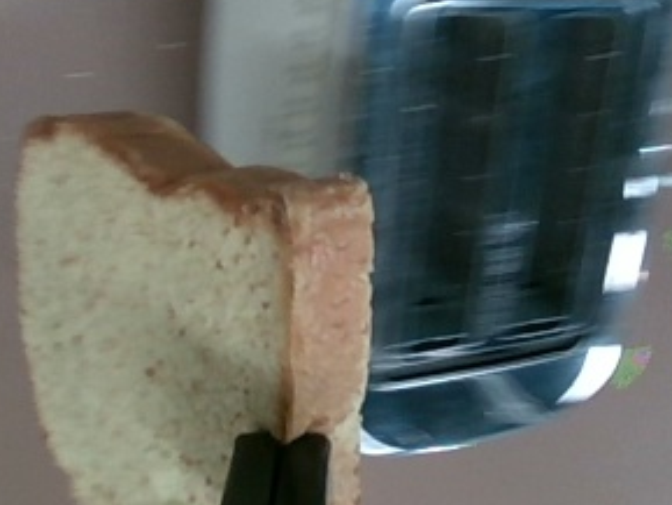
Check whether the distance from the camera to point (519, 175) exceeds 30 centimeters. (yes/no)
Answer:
Yes
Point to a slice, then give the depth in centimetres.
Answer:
(175, 303), 17.1 centimeters
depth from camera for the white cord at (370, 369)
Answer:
I don't see any white cord in this image.
